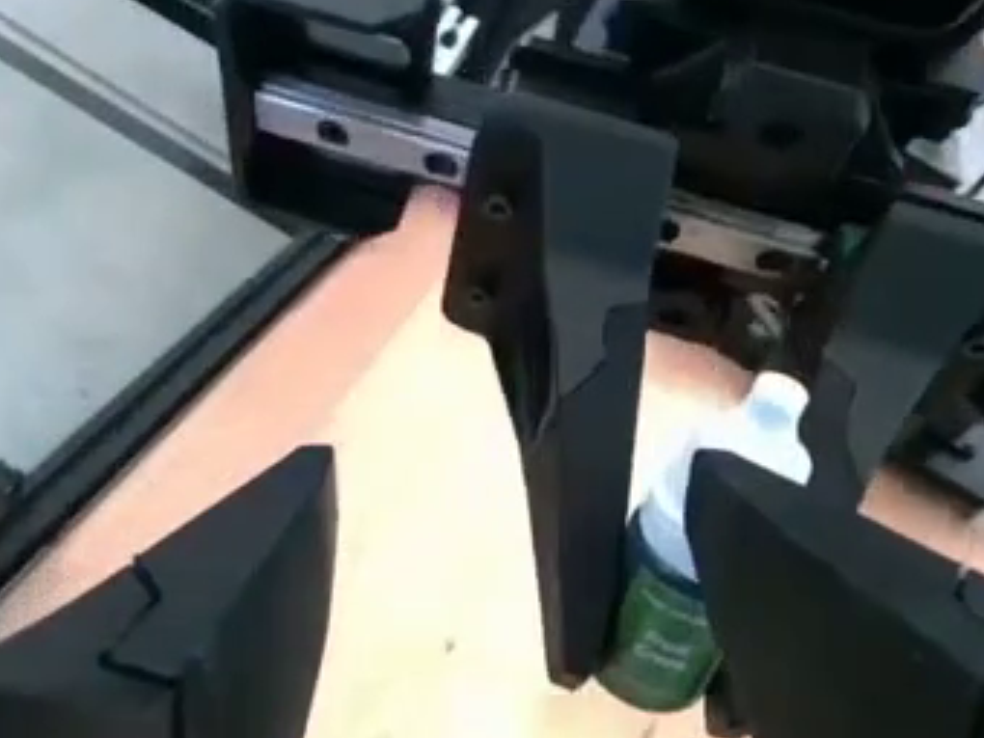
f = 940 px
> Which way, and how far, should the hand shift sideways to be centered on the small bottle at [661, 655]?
right 18 millimetres
